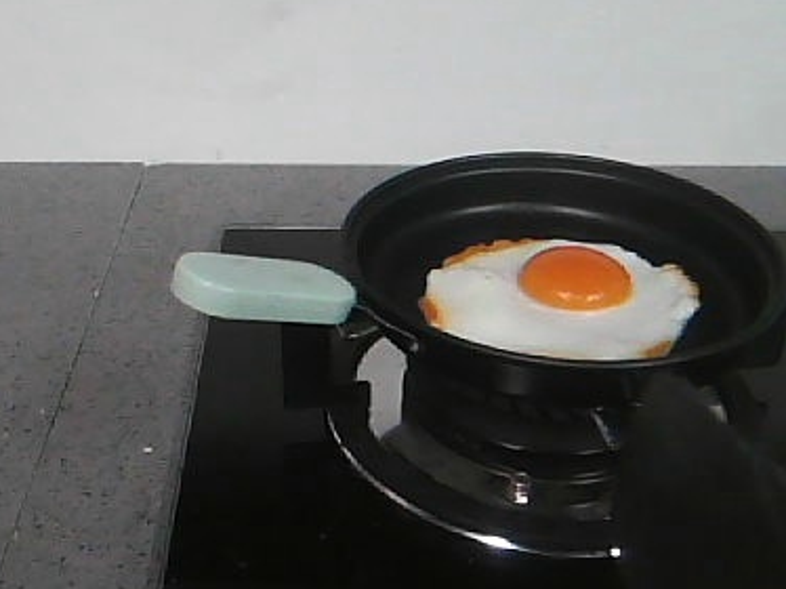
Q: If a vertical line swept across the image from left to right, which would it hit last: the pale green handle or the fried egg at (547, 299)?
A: the fried egg
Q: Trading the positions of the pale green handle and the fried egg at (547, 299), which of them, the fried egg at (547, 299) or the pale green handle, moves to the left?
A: the fried egg
